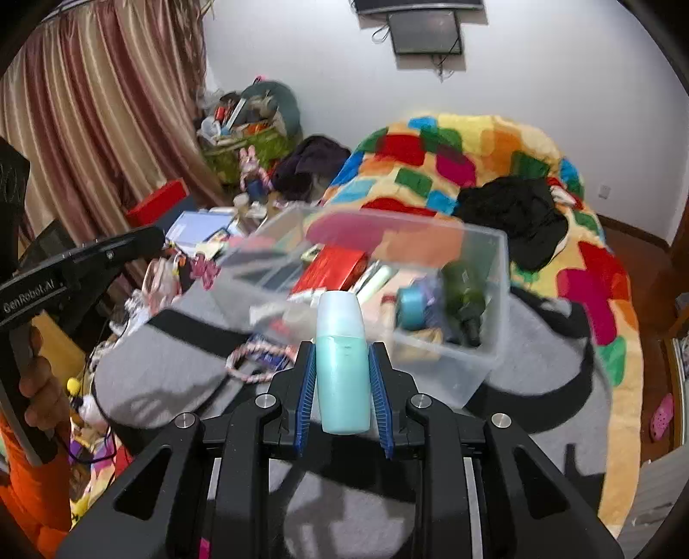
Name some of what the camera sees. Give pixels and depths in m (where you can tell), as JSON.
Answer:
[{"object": "pale teal bottle", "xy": [342, 366], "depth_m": 0.112}, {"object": "clear plastic bin", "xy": [486, 366]}, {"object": "blue packet", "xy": [271, 357], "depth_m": 0.234}]

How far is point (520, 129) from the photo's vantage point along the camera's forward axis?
23.28 inches

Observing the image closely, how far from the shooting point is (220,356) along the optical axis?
24.9 centimetres

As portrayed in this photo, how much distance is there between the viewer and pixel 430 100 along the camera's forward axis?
125.7 centimetres

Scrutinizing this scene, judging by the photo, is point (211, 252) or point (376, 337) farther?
point (211, 252)

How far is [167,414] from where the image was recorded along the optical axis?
0.194 metres

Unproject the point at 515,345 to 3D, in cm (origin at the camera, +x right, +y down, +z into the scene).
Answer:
(16.8, 5.7, 20.9)

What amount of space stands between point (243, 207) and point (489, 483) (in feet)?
3.880

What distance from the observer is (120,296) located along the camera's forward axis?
134.5 cm

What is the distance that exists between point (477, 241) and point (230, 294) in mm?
249

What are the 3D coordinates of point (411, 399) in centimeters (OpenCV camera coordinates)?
(2.3, 3.6, 7.7)

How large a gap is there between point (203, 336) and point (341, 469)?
20.9cm

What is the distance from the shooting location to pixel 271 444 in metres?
0.064

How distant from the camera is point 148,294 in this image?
62.1cm

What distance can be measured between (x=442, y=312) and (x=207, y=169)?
1988 mm

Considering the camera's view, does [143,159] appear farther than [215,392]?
Yes

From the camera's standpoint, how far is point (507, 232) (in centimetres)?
51.3

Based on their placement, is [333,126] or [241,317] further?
[333,126]
